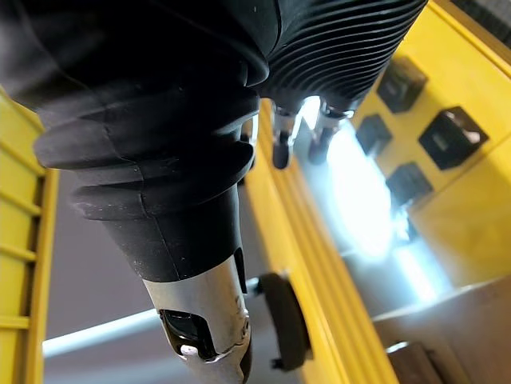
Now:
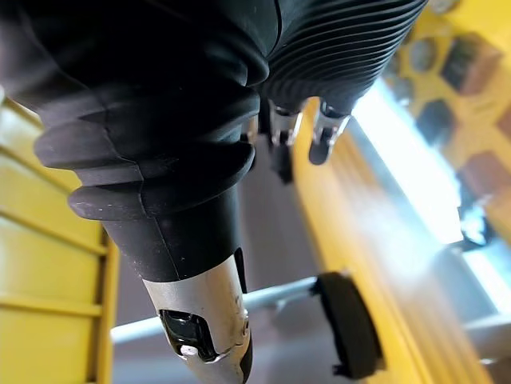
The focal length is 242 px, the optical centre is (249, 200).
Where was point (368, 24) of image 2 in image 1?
on the gripper
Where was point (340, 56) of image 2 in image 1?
on the gripper
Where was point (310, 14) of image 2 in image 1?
on the gripper
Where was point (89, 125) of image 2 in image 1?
on the gripper
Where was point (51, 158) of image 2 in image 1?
on the gripper
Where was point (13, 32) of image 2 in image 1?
on the gripper
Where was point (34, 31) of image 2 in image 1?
on the gripper
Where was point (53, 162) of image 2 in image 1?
on the gripper
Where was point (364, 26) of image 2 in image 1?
on the gripper
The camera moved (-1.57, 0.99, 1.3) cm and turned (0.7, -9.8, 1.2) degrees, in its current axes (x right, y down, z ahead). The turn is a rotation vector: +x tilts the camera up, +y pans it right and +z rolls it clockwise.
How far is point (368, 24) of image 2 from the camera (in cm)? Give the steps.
Same point in image 1: it moves with the camera, so can't triangulate
Depth by eye: about 8.0 cm
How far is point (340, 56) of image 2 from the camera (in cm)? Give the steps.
Same point in image 1: it moves with the camera, so can't triangulate
Depth by eye: about 9.4 cm
